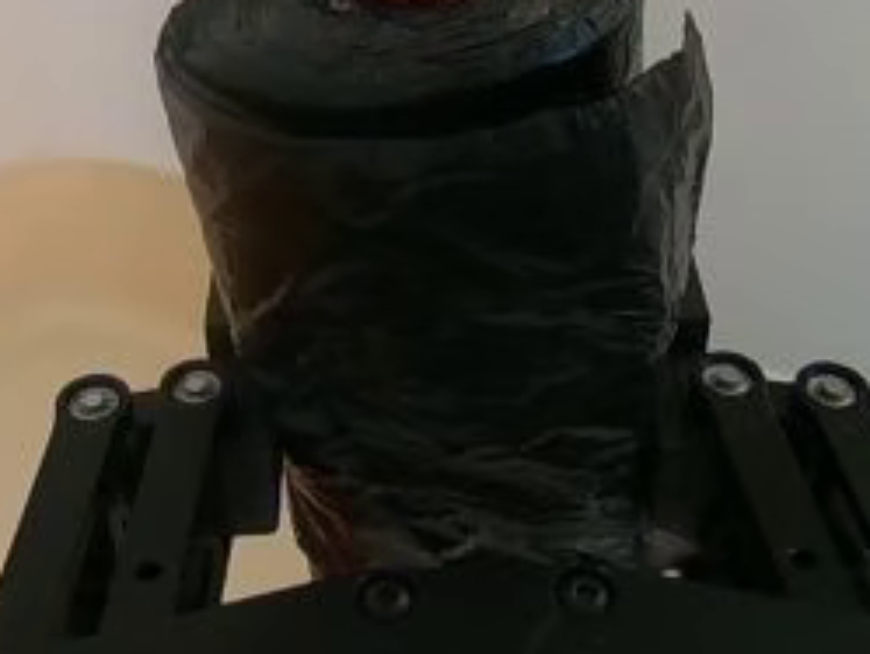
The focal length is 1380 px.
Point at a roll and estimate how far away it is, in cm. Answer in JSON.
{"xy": [428, 229], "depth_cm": 14.6}
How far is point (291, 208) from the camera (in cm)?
14.8
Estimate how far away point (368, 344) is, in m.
0.153
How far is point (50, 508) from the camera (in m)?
0.151
